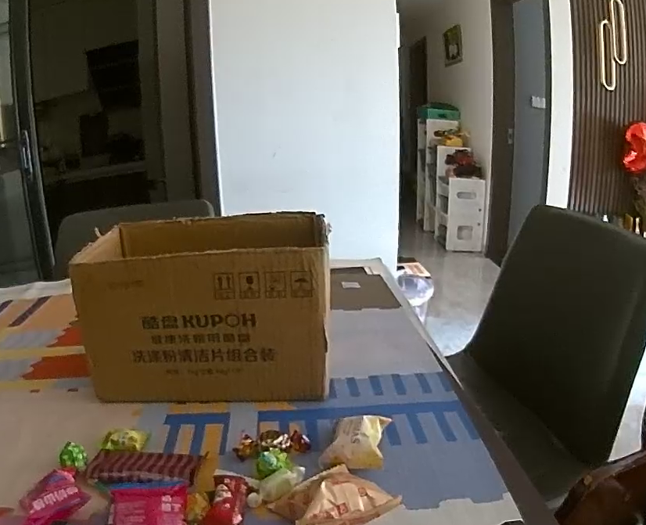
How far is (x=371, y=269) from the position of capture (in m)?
0.839

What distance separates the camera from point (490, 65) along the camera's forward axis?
10.998 feet

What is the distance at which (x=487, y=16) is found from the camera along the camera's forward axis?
10.735ft

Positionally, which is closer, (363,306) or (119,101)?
(363,306)

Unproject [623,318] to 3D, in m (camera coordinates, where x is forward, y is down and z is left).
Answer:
(0.625, 0.056, -0.453)

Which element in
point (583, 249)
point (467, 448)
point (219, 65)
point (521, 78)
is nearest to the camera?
point (467, 448)

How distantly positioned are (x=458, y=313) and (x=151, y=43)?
2007 mm

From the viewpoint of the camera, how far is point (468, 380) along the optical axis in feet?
2.948

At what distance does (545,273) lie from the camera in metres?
0.815

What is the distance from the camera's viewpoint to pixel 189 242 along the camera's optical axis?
0.525m

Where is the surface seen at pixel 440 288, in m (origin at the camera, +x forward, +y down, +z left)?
(2.945, 0.142, -0.729)

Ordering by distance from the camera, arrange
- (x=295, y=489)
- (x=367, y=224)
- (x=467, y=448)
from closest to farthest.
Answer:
1. (x=295, y=489)
2. (x=467, y=448)
3. (x=367, y=224)

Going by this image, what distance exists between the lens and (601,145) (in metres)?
2.286

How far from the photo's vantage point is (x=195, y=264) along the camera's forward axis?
0.387 meters

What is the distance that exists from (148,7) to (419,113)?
10.247ft

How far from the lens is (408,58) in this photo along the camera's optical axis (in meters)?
4.882

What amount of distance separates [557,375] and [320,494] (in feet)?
2.001

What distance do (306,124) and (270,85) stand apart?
0.173 metres

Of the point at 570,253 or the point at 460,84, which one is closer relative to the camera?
the point at 570,253

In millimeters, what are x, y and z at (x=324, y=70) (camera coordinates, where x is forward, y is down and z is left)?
(1492, -635, -12)

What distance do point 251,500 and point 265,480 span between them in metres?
0.017

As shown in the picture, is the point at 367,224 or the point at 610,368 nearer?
the point at 610,368

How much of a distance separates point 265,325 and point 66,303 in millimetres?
494
